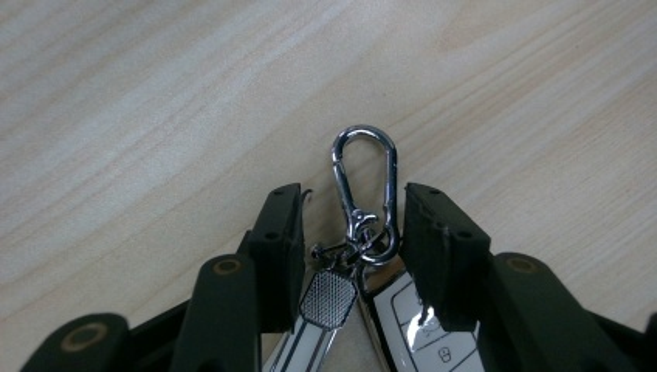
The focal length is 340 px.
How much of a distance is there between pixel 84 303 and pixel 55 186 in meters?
0.04

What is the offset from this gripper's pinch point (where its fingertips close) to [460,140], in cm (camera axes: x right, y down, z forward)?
(3.7, -2.4, 0.5)

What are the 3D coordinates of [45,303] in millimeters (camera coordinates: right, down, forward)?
(-88, 36, 104)

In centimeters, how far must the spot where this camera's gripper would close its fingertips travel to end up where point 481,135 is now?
5.2

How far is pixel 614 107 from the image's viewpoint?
12.7cm

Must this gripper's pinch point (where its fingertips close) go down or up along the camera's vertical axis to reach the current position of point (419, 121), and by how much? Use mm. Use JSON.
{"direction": "up", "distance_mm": 30}

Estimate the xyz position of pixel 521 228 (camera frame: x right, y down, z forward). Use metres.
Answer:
(0.072, 0.016, 0.126)

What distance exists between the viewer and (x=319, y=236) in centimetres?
10.6

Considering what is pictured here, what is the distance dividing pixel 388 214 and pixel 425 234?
0.02 metres

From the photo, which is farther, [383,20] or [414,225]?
[383,20]

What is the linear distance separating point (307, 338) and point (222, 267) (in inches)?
1.33

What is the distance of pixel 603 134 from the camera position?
0.13 m

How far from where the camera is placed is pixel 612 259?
0.13 meters

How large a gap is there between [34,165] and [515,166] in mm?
158

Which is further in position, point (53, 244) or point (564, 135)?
point (564, 135)

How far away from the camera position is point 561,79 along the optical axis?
0.12m

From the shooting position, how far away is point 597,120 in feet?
0.41

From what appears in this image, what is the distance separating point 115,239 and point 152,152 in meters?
0.03

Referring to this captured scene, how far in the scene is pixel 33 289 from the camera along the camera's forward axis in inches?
4.06

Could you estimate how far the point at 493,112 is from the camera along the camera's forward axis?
0.393 ft

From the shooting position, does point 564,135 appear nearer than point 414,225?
No

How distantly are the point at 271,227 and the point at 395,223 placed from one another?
3.8 centimetres

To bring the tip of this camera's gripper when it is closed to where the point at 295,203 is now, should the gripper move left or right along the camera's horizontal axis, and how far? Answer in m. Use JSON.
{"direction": "left", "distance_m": 0.018}

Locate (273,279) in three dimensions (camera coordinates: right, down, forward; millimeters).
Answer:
(-11, 19, 70)

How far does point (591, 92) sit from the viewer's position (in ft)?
0.41
